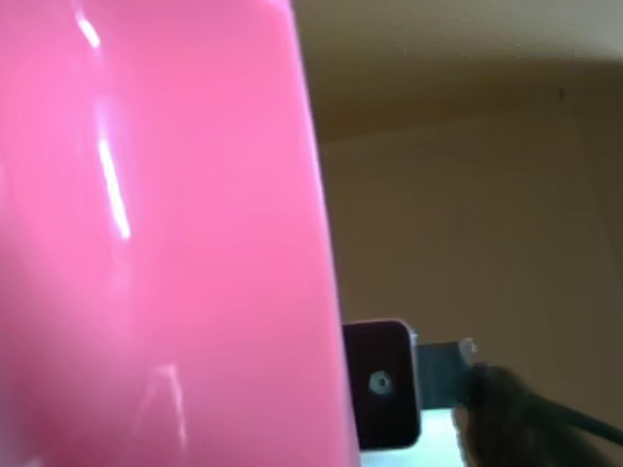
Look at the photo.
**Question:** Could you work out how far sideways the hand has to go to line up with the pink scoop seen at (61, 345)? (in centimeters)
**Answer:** Left by 3.9 centimeters.

